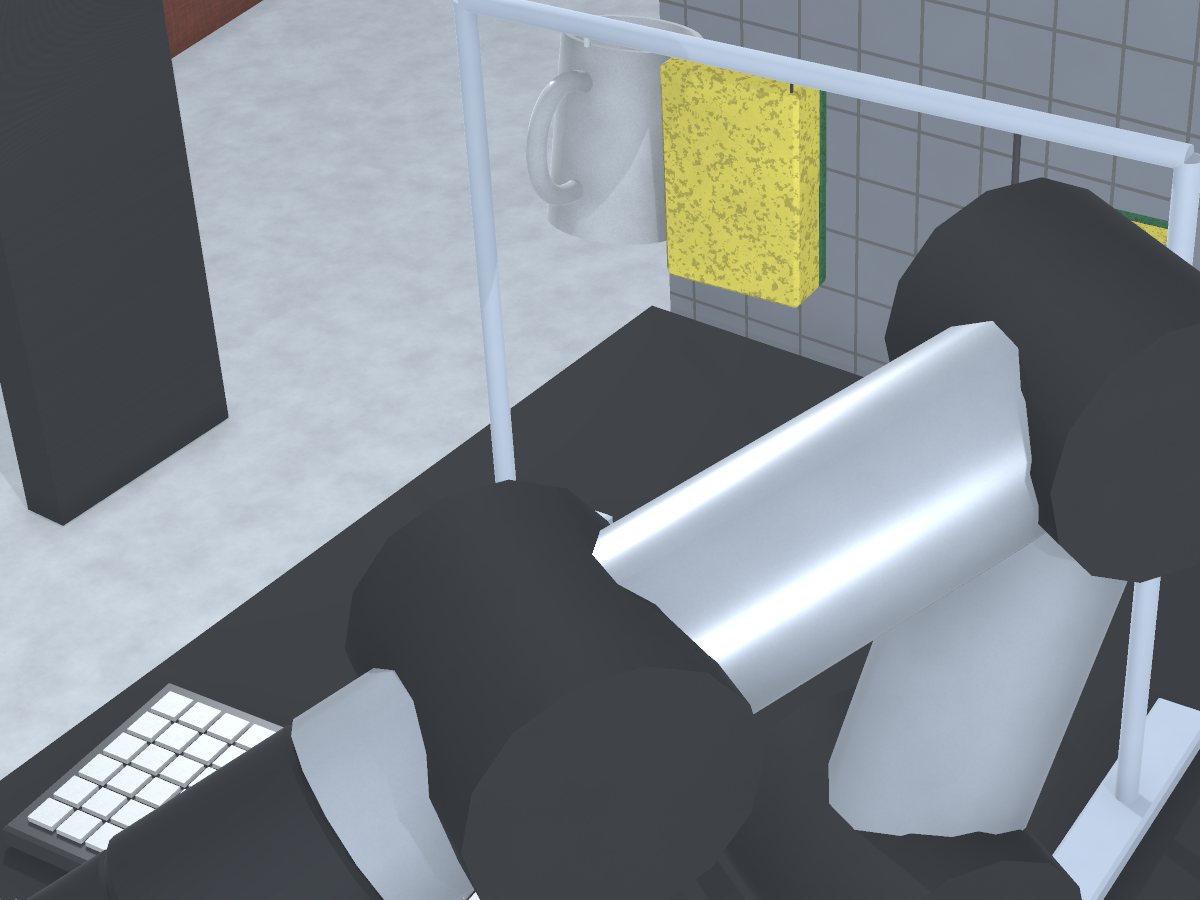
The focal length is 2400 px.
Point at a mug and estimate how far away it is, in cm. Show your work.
Location: (603, 140)
Opposite edges: (594, 240), (600, 41)
Size in the image = sqrt((600 - 594)^2 + (240 - 41)^2) = 199 px
True size: about 9.7 cm
Distance from the camera = focal length * true size / size in the image = 2400 * 9.7 / 199 = 117.0 cm
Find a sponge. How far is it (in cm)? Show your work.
Location: (744, 181)
Opposite edges: (664, 182), (825, 183)
Size in the image = sqrt((825 - 664)^2 + (183 - 182)^2) = 161 px
True size: about 7.8 cm
Distance from the camera = focal length * true size / size in the image = 2400 * 7.8 / 161 = 116.3 cm
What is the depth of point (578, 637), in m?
0.692
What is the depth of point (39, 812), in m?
1.205
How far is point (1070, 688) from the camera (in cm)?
82.3
